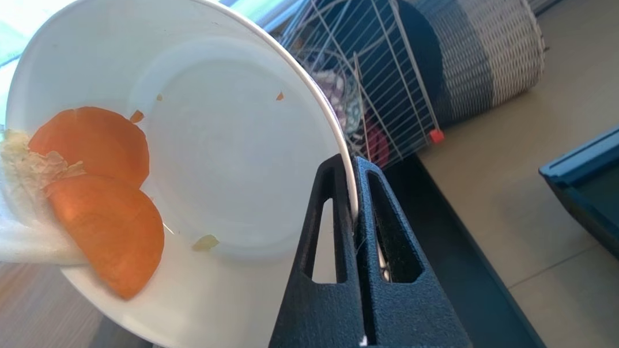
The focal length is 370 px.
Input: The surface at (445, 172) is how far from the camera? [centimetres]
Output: Maybe 101.9 centimetres.
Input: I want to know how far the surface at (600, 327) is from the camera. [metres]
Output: About 0.616 metres from the camera.
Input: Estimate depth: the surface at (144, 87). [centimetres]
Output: It's 16.2 centimetres away.
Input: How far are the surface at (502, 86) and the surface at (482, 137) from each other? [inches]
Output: My estimate is 5.6 inches.
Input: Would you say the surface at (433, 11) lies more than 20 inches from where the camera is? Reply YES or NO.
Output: YES
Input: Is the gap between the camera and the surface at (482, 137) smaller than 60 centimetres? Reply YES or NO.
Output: NO
